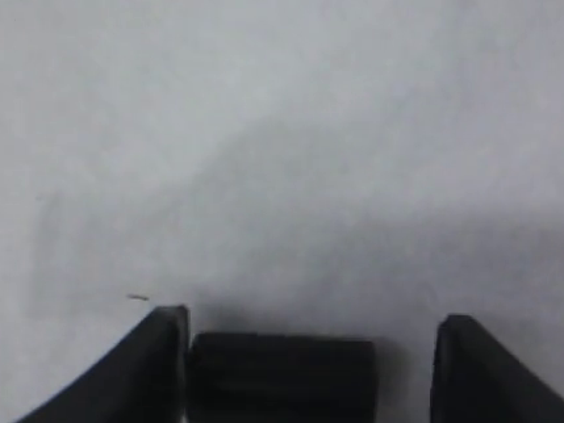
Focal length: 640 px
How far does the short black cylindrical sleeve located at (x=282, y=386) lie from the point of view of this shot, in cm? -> The camera is 11.1 centimeters from the short black cylindrical sleeve located at (x=282, y=386).
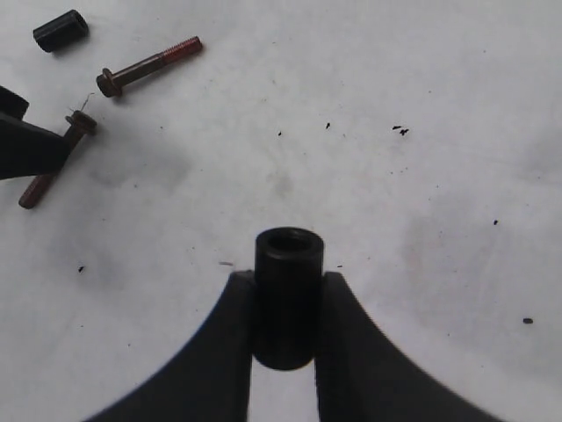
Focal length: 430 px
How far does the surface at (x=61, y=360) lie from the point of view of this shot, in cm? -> The camera is 25.3 centimeters from the surface at (x=61, y=360).
